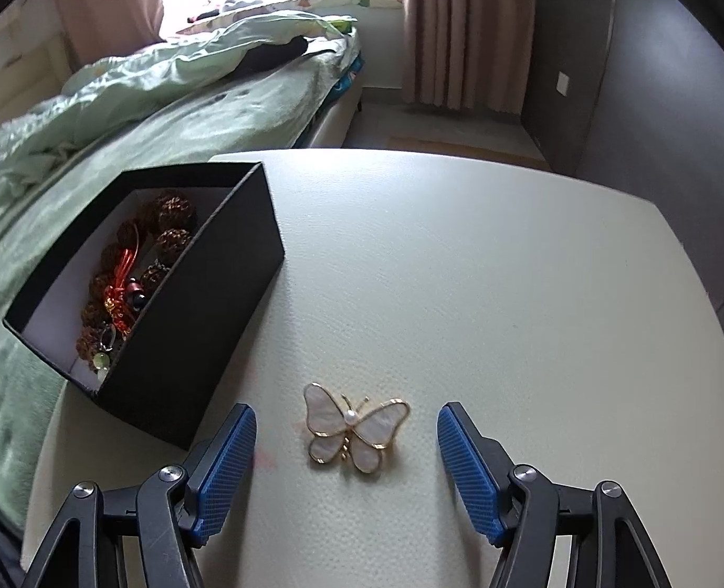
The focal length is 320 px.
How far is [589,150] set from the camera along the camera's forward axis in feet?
2.586

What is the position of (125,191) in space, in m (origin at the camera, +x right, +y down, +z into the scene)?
(-0.138, -0.065, 0.147)

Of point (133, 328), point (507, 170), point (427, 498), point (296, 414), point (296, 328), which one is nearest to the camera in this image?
point (133, 328)

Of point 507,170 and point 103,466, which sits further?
point 507,170

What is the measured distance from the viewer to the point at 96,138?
0.446 m

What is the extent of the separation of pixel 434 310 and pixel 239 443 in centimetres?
10.1

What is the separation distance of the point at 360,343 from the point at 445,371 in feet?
0.126

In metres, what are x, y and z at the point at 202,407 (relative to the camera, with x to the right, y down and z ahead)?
(-0.066, 0.046, 0.116)

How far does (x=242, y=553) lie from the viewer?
0.269 feet

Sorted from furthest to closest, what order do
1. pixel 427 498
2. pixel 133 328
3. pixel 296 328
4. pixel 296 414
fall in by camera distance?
pixel 296 328 → pixel 296 414 → pixel 427 498 → pixel 133 328

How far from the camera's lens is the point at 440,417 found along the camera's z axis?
11.0 cm

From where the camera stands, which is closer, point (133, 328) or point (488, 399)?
point (133, 328)

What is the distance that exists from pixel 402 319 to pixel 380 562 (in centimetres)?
10.1

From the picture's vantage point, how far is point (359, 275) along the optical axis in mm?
162

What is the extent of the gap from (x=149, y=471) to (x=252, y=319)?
8.7cm

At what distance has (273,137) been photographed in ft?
1.363

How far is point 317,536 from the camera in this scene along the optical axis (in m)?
0.088

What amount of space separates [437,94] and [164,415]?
1.612m

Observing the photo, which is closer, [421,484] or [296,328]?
[421,484]

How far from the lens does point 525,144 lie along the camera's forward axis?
122.5 cm

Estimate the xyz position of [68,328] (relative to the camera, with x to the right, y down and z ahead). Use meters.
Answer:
(-0.159, 0.014, 0.121)

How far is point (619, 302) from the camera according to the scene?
0.146 m

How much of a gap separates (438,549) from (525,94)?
1775 millimetres
